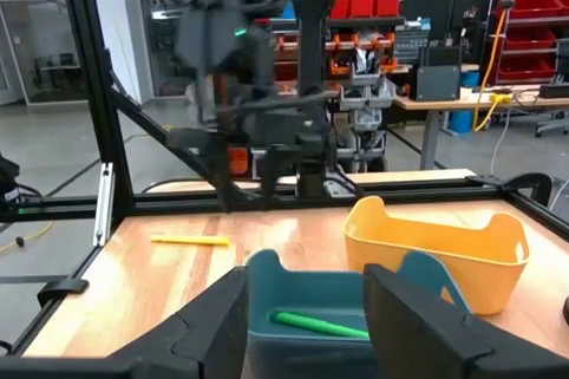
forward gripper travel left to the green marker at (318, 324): 10.0 in
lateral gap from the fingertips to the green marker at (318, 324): Right 1.8 in
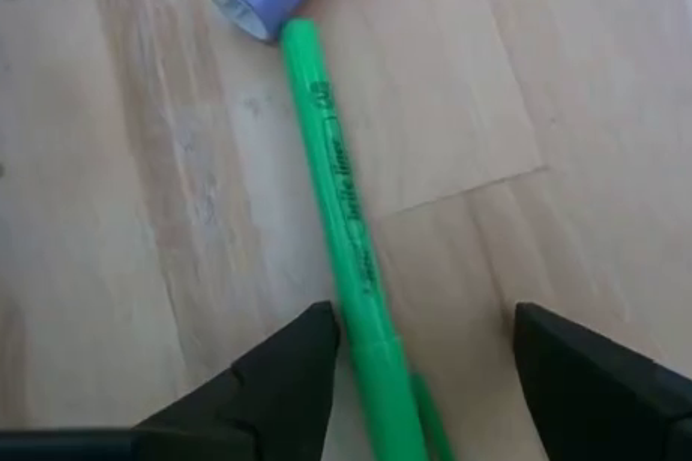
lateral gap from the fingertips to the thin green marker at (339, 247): Left 0.6 in
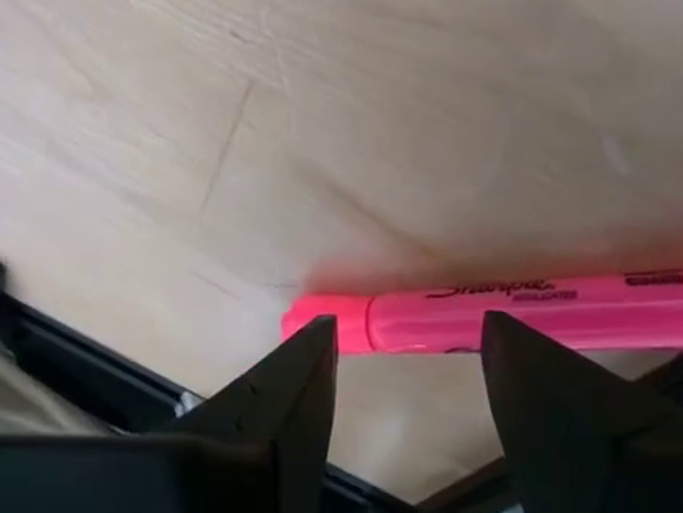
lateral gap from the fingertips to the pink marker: Right 1.5 in
